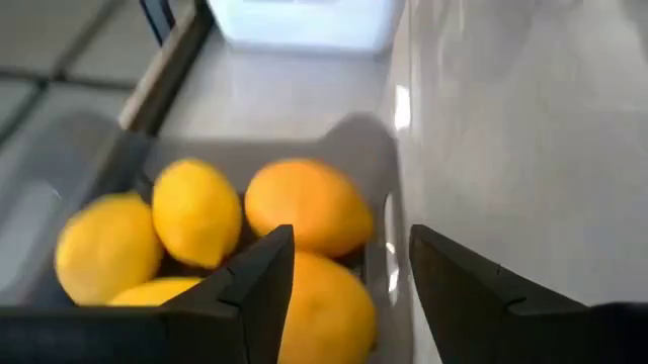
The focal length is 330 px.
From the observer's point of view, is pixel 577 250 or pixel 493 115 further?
pixel 493 115

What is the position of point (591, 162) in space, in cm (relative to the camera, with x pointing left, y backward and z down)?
(-20.8, -25.4, -1.8)

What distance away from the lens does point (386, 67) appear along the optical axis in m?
0.31

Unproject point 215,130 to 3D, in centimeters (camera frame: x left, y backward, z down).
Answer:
(9.4, -27.6, -4.6)

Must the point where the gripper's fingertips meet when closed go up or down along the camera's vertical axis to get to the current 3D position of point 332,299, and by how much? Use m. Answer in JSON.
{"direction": "down", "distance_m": 0.034}

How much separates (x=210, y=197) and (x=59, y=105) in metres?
1.75

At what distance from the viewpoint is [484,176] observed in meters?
0.25

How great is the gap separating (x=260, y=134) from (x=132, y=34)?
188.4cm

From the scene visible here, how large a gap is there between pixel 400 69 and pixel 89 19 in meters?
2.17

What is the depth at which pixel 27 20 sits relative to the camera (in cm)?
178.4

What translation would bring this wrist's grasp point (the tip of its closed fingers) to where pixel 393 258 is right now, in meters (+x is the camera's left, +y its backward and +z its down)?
(-0.020, -0.038, 0.014)

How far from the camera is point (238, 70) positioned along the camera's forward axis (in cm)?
31.2

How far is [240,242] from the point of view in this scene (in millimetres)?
197

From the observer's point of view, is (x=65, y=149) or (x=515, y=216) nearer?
(x=65, y=149)

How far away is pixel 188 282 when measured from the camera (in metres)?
0.17

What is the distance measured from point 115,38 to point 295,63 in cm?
185.4

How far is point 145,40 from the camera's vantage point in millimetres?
1674

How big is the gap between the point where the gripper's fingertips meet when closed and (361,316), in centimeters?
5.5

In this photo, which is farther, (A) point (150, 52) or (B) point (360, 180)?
(A) point (150, 52)

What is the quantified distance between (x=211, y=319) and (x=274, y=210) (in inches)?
5.24

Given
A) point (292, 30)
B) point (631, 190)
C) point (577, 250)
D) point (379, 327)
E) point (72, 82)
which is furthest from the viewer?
point (72, 82)

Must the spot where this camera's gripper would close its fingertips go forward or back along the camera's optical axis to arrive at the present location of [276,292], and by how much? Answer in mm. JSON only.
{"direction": "back", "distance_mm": 30}

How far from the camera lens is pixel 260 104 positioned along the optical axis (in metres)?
0.29

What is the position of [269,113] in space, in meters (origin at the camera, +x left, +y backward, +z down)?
(0.049, -0.284, -0.062)

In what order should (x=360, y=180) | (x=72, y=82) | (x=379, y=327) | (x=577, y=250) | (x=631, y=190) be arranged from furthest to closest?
(x=72, y=82) → (x=631, y=190) → (x=577, y=250) → (x=360, y=180) → (x=379, y=327)

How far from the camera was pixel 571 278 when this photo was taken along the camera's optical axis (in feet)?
0.69

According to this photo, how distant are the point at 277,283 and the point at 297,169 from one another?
0.11 m
